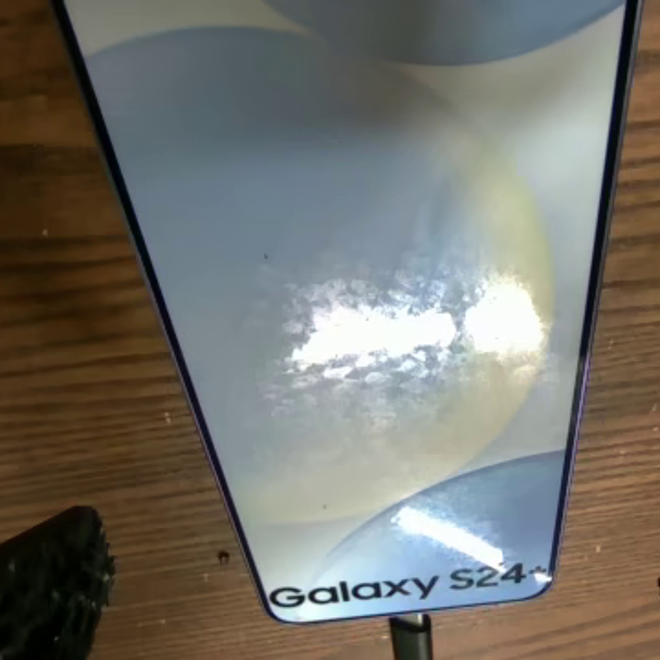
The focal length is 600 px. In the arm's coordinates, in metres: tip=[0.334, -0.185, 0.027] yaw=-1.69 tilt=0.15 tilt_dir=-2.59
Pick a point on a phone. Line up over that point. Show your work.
Phone: at (360, 145)
Spot straight below the gripper: (383, 429)
Offset right in the image ≈ -0.004 m
Offset up in the image ≈ 0.056 m
Image right, in the arm's axes = (cos(yaw), sin(yaw)) = (cos(-1.69), sin(-1.69)) = (-0.119, -0.993)
Image up, in the arm's axes = (-sin(yaw), cos(yaw)) = (0.993, -0.119)
Move = offset right * image right + offset up * image up = -0.004 * (-0.119, -0.993) + 0.056 * (0.993, -0.119) = (0.056, -0.003) m
Target = tip + move = (0.334, -0.185) + (0.056, -0.003) = (0.390, -0.188) m
Length of the move = sqrt(0.056^2 + (-0.003)^2) = 0.056 m
Lined up already (within 0.02 m)? 0.056 >= 0.02, so no
